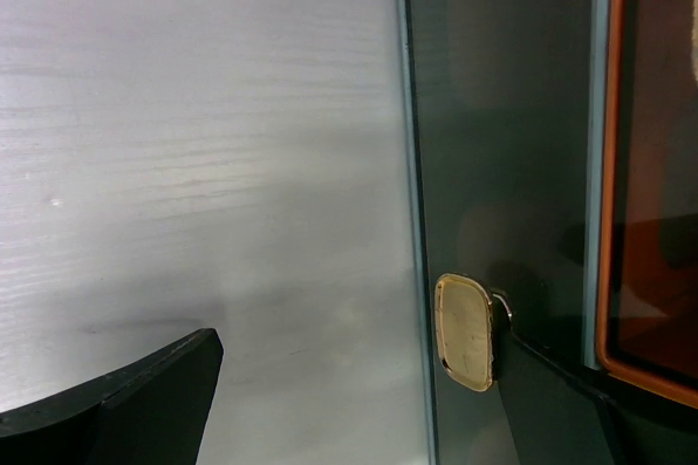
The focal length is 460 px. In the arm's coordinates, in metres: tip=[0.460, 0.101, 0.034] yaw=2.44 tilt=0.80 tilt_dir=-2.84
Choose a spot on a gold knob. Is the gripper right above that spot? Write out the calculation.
Gold knob: pixel (464, 330)
Going straight down, the gripper lands at: (320, 319)
Error right in the image: about 0.033 m
Error up in the image: about 0.002 m
Image right, in the arm's axes = (cos(yaw), sin(yaw)) = (cos(2.44), sin(2.44)) = (-0.764, 0.645)
Image up, in the arm's axes = (-sin(yaw), cos(yaw)) = (-0.645, -0.764)
Move = error right * image right + error up * image up = 0.033 * (-0.764, 0.645) + 0.002 * (-0.645, -0.764) = (-0.027, 0.020) m
Target = tip + move = (0.460, 0.101) + (-0.027, 0.020) = (0.433, 0.121) m
Distance to move = sqrt((-0.027)^2 + 0.020^2) = 0.034 m
Lined up (within 0.02 m)? 0.034 >= 0.02, so no
